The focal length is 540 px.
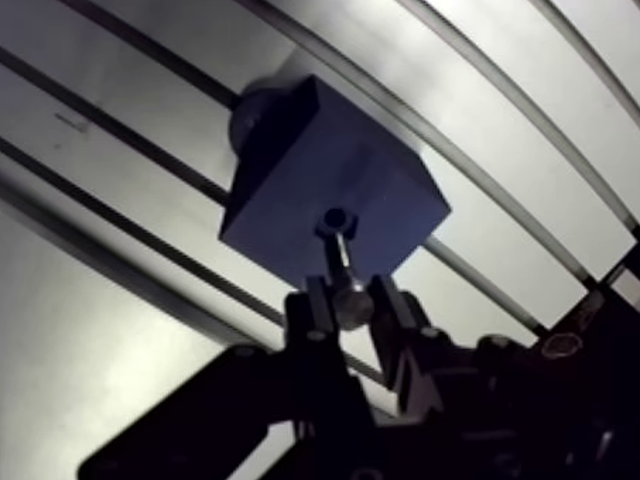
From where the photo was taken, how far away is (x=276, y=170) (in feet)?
0.729

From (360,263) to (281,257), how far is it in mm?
36

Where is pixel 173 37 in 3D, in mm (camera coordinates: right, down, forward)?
(-73, -105, 257)

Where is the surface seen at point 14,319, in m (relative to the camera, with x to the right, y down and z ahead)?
(-0.207, 0.055, 0.326)

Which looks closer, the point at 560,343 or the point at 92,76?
the point at 92,76

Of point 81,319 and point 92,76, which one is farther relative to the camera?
point 81,319

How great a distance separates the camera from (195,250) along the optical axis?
320 mm

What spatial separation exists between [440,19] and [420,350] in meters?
0.200

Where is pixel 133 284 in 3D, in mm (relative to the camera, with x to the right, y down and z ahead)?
(-115, 28, 321)

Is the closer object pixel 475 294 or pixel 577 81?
pixel 577 81

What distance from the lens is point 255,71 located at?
10.60 inches

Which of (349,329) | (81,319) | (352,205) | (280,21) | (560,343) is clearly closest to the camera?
(349,329)

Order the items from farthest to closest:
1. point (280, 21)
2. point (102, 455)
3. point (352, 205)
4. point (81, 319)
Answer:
point (81, 319), point (280, 21), point (352, 205), point (102, 455)

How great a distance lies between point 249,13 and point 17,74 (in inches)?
5.33

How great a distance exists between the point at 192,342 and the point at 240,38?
19.1 centimetres

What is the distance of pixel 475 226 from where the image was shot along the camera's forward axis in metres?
0.320

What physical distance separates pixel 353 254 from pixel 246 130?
89 millimetres

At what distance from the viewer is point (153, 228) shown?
1.020ft

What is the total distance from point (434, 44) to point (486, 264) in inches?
5.58

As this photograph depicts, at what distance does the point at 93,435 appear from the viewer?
386 millimetres

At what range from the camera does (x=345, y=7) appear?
255mm

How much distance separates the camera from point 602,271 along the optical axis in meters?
0.342

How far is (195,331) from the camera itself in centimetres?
33.4
